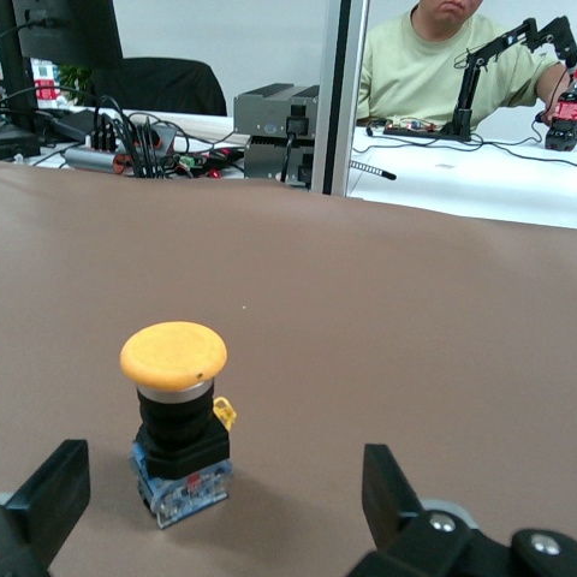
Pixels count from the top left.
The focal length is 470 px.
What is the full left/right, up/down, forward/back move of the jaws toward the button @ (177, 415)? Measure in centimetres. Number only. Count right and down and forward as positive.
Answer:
-1.8, -1.8, 0.5
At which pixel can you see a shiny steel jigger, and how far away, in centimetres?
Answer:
not in the image
